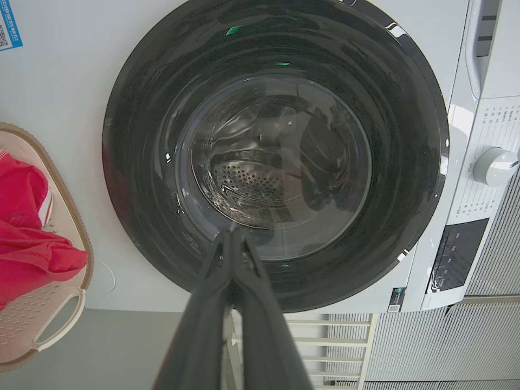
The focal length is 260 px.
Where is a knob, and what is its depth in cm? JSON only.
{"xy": [496, 163], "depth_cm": 34.0}
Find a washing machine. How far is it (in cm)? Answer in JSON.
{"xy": [308, 122], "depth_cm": 36.2}
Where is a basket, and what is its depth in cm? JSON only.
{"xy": [2, 347], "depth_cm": 31.9}
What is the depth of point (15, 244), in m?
0.293
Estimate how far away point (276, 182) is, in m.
0.417
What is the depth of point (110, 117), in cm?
33.4
